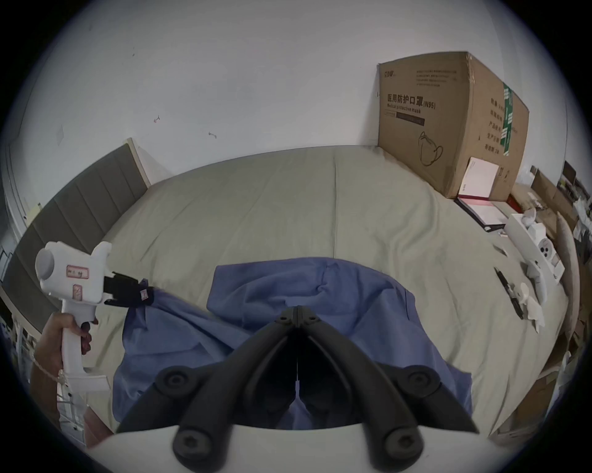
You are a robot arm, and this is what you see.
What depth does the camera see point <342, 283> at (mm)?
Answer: 258 mm
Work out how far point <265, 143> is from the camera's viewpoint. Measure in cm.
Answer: 85.9 cm
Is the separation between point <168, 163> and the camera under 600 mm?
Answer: no
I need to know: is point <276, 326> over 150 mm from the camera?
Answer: no
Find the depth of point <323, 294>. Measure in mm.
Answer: 247 mm
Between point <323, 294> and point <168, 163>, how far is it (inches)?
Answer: 46.6 in
